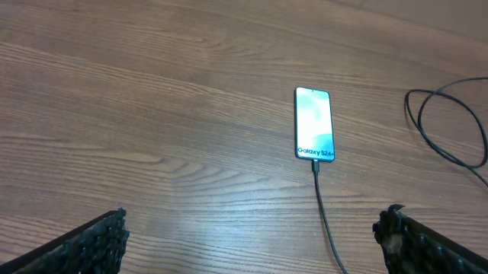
<question>I'm curious how wide the phone is. Use millimeters.</question>
<answer>77</answer>
